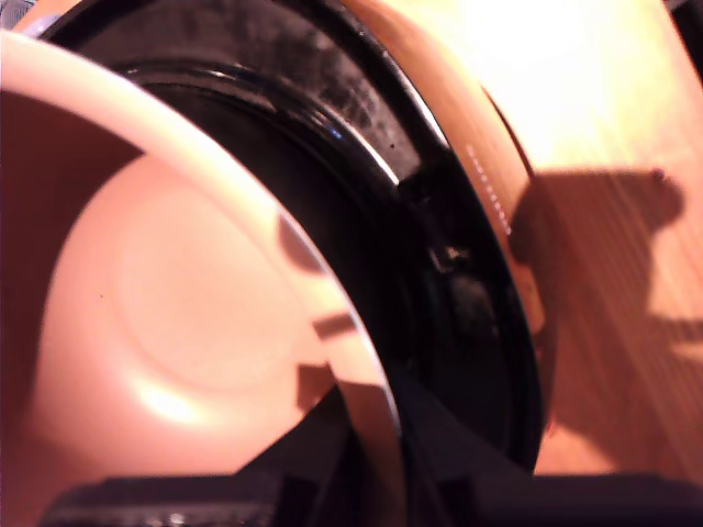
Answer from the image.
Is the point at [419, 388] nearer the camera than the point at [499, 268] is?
yes

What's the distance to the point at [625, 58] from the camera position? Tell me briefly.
Depth: 0.283 metres.

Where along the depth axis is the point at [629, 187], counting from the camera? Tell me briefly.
0.295 metres from the camera.

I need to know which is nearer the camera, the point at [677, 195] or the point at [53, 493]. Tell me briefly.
Looks like the point at [53, 493].

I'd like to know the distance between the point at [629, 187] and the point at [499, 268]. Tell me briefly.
~0.196 metres

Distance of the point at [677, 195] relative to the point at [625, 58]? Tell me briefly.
About 0.084 metres apart.

